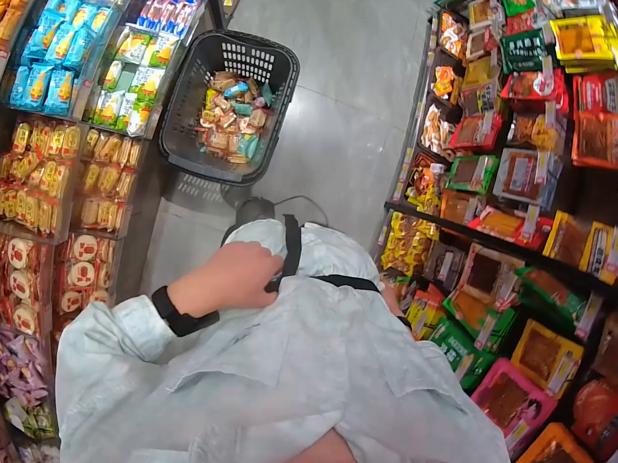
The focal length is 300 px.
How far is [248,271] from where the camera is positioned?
0.395 metres

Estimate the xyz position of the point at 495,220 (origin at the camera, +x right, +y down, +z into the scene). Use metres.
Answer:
(0.669, -0.041, 0.917)

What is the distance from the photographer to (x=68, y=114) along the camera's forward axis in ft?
1.494

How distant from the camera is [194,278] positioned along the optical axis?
1.180 ft

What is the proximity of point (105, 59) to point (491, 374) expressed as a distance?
1.427 metres

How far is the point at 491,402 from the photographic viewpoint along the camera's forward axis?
0.680 metres

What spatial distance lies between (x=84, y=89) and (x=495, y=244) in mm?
1228

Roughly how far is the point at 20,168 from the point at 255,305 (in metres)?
0.662

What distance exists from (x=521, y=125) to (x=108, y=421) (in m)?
1.281

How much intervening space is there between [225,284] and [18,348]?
29.29 inches

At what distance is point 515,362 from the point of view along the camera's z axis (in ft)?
2.281

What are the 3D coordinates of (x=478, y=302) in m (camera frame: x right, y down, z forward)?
(0.605, 0.238, 0.911)

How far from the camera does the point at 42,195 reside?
496 mm

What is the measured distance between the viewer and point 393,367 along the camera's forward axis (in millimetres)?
290

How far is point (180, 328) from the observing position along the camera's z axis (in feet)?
1.135

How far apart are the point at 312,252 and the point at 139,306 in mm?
302

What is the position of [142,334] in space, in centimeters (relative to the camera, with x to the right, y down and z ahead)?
(-20.0, 12.7, 30.9)

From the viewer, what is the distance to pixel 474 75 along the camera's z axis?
1.101 meters
